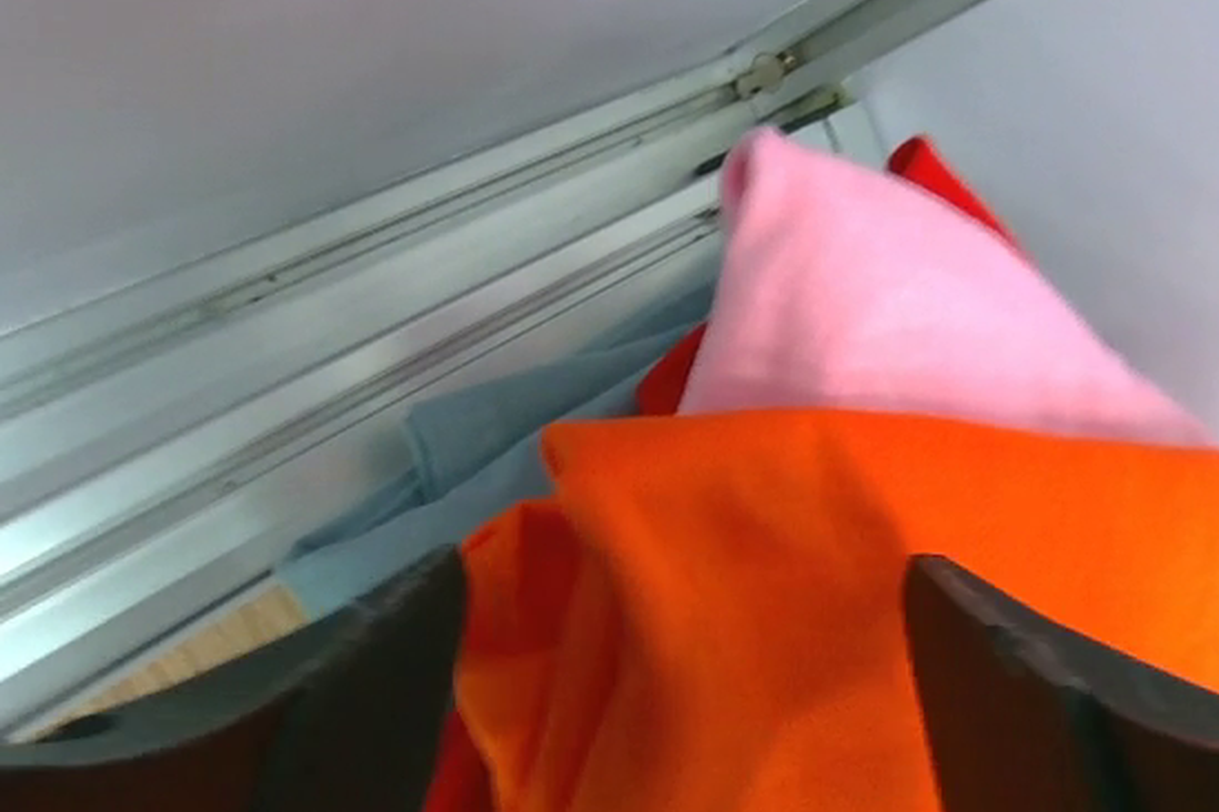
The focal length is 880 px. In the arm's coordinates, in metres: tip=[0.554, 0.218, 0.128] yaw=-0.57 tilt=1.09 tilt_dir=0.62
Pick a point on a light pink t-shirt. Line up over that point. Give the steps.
Light pink t-shirt: at (878, 309)
Spot straight below the gripper: (692, 575)
Error right in the picture ≈ 0.046 m
Error up in the picture ≈ 0.054 m
Picture right, in the arm's axes = (cos(yaw), sin(yaw)) = (cos(-0.57), sin(-0.57)) = (0.842, -0.540)
Picture up, in the arm's axes = (-sin(yaw), cos(yaw)) = (0.540, 0.842)
Move = error right × picture right + error up × picture up = 0.046 × (0.842, -0.540) + 0.054 × (0.540, 0.842) = (0.068, 0.021) m
Target = tip + move = (0.554, 0.218) + (0.068, 0.021) = (0.622, 0.239) m
Distance to move = √(0.068² + 0.021²) = 0.071 m
Lined up before moving (within 0.02 m)? 0.071 ≥ 0.02, so no
